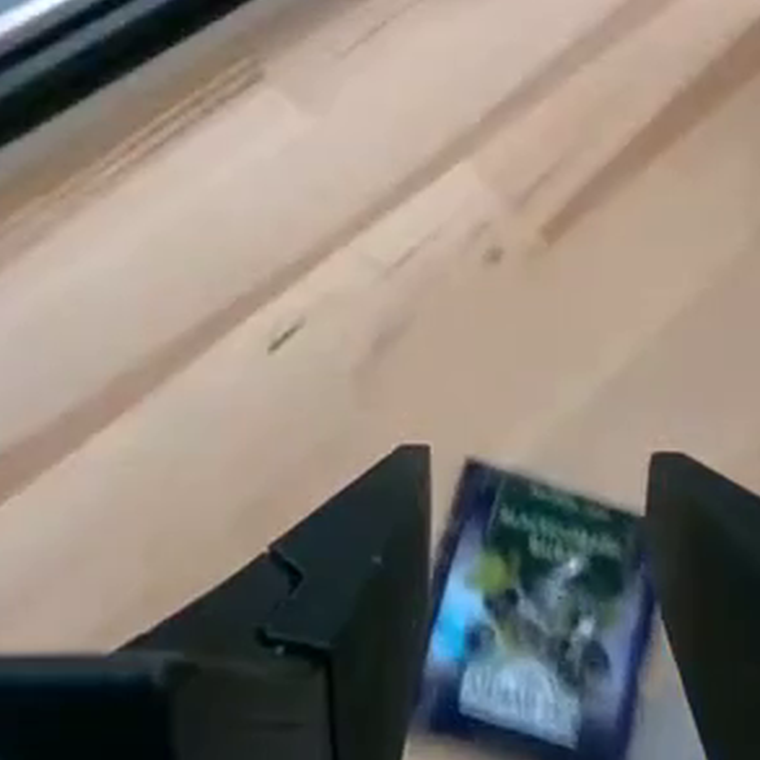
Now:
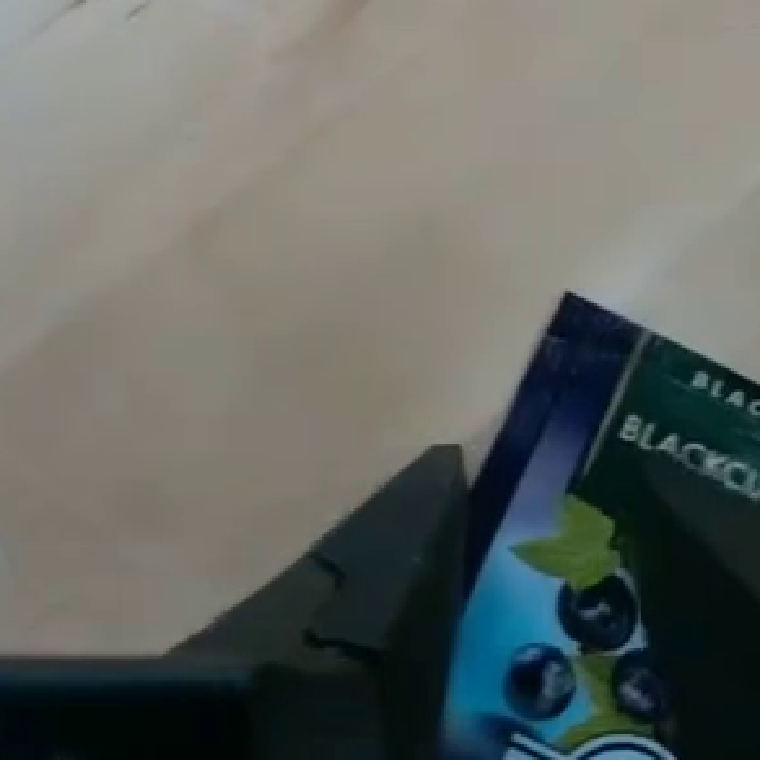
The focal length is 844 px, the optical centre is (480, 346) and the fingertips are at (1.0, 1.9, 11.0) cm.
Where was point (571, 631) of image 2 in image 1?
[492, 615]
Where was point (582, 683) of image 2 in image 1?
[499, 638]
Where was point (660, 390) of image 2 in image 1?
[516, 496]
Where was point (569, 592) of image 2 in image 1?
[489, 598]
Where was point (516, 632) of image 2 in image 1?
[465, 619]
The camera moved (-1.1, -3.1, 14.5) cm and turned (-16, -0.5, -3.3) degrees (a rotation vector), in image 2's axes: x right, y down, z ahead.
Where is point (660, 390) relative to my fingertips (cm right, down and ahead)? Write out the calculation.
Same point in image 1: (516, 496)
Lens distortion: small
Without the rotation = (516, 496) rotated by (16, 0.5, 3.3) degrees = (521, 261)
Disparity in x = 521 - 660 = -139 px
Pixels from centre = 521 - 480 = 41 px
Depth = (focal length × move right - pixels from centre × move ahead) / disparity = (844 × (-1.1) - 41 × 14.5) / (-139) = (-928.4 - 594.5) / (-139) = -1522.9 / (-139) = 11.0 cm
Right of the camera = (x - centre x) × depth / focal length = (660 - 480) × 11.0 / 844 = 2.3 cm
Down from the camera = (y - centre y) × depth / focal length = (390 - 346) × 11.0 / 844 = 0.6 cm
From the fingertips = (right, down, depth) - fingertips = (2.3, 0.6, 11.0) - (1.0, 1.9, 11.0) = (1.3, -1.3, 0.0) cm
Would closing now pinch that exact spot? maybe
